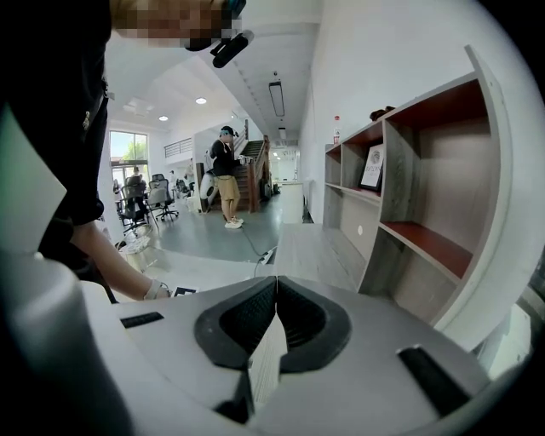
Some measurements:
<question>Is the point at x=277, y=100 nearer the camera than the point at x=289, y=109, or is it the reverse?</question>
<answer>point at x=277, y=100</answer>
<question>Which one is farther, camera-wise: the point at x=211, y=236 or the point at x=344, y=249?</question>
<answer>point at x=211, y=236</answer>
<question>Distance of the point at x=267, y=103 from the lens, in m? Roughly is fine.</question>
<answer>2.4</answer>
<question>How far off is the point at x=299, y=229 from the point at x=211, y=236, in m? Roughly is fine.</question>
<answer>1.6</answer>
<question>Which is further off, the point at x=299, y=229 or the point at x=168, y=192?</question>
<answer>point at x=168, y=192</answer>
